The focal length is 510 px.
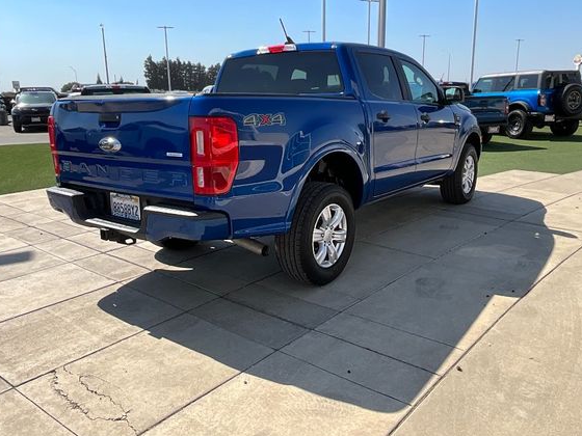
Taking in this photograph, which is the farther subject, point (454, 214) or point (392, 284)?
point (454, 214)

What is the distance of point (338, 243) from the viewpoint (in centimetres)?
416

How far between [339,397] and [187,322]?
4.22 feet

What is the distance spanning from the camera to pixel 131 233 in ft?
11.2

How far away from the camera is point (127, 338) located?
10.7 ft

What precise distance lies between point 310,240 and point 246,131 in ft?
3.33

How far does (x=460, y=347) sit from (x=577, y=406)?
2.31 feet

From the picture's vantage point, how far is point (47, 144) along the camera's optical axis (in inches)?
573

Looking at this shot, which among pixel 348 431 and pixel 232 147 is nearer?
pixel 348 431

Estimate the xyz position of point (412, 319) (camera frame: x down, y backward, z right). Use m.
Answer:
(0.68, -3.48, 0.82)

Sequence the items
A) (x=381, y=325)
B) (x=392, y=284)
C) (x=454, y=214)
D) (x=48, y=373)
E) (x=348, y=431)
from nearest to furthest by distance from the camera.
(x=348, y=431) → (x=48, y=373) → (x=381, y=325) → (x=392, y=284) → (x=454, y=214)

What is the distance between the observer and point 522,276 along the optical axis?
4234 millimetres

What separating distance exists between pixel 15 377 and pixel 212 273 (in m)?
1.82

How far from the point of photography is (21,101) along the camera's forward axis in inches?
806

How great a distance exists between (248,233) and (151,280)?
1312 mm

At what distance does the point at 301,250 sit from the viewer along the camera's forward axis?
374 cm

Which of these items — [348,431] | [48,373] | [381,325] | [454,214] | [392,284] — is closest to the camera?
[348,431]

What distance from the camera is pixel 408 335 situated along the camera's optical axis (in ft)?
10.7

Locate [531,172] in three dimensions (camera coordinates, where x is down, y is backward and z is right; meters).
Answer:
(-0.84, -9.51, 4.44)

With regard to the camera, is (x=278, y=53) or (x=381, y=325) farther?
(x=278, y=53)

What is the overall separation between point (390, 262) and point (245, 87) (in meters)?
2.15

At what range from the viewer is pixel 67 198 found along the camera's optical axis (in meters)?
3.75

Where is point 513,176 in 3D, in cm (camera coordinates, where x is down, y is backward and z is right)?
(-73, -909, 393)
